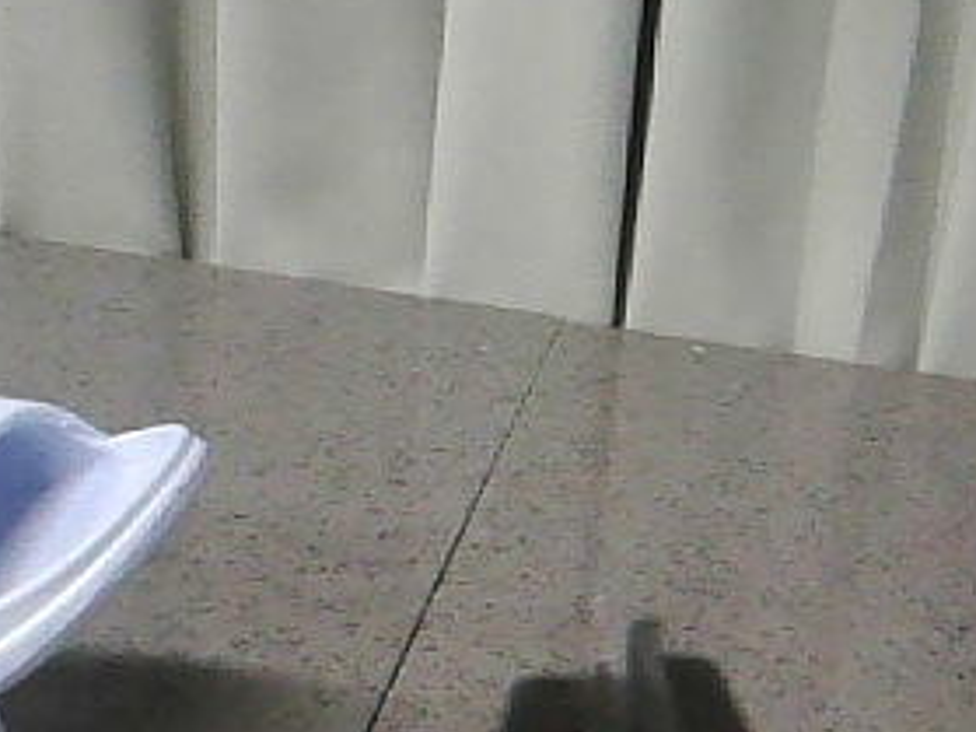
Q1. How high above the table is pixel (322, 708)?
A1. It's 0.0 cm up.

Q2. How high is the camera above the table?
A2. The camera is at 28.1 cm.

